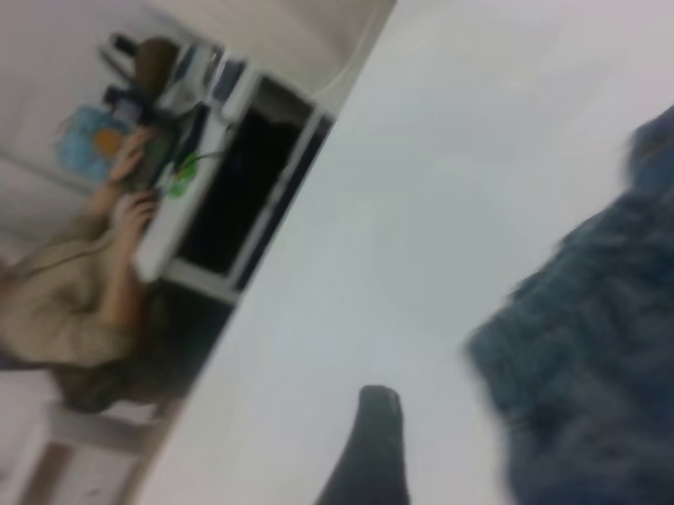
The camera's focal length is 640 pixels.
Q: how far between the person at (95, 284) and pixel (279, 103)
A: 71 centimeters
Q: How far is pixel (375, 253) to pixel (106, 48)?
A: 231 centimeters
Q: Is the person at (95, 284) further back in the scene than pixel (375, 253)?
A: yes
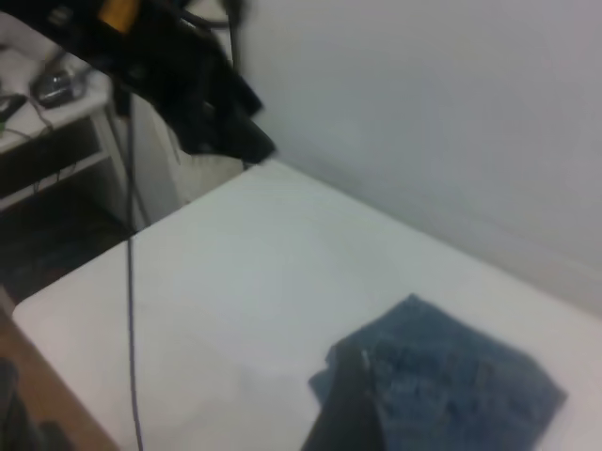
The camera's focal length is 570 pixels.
Q: how far between pixel (266, 85) and the shelf at (73, 111)
A: 93 centimeters
Q: How far is the pants at (451, 385) to pixel (182, 355)?
A: 39 centimeters
Q: Is the pants at (451, 385) further back in the scene than the shelf at (73, 111)?
A: no
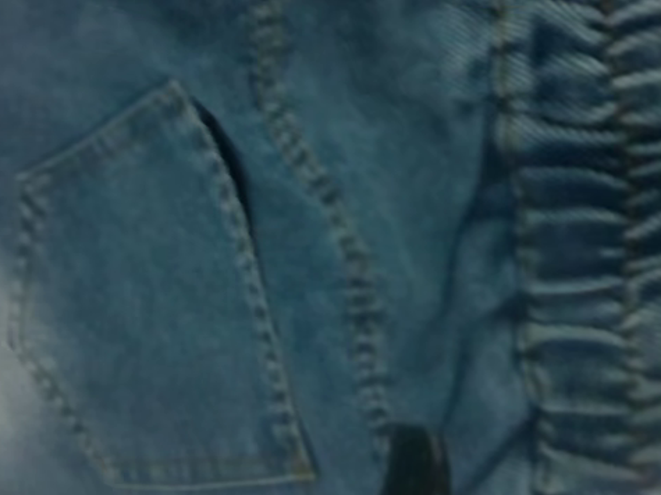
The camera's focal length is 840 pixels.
Q: how far between pixel (633, 377) and the pocket at (153, 306)
A: 16 centimeters
Q: How far is pixel (599, 46) to the waistband at (624, 264)?
A: 4 centimeters
Q: Is the waistband at (624, 264) further back in the scene than pixel (384, 192)?
A: no
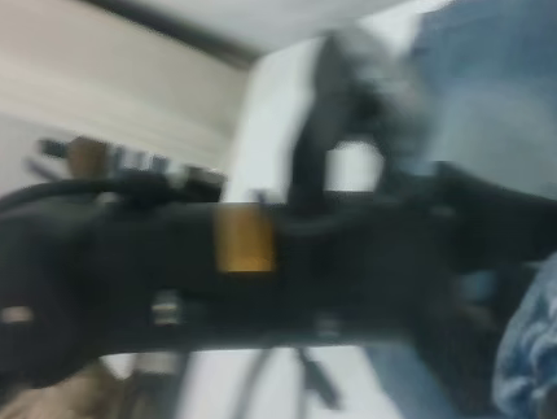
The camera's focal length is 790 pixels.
Q: how far between pixel (137, 114) and pixel (218, 25)
A: 15 centimeters
Q: How far is pixel (273, 105) to pixel (106, 73)?
A: 23 centimeters
Q: Is pixel (273, 105) further back in the scene than pixel (268, 392)?
A: yes
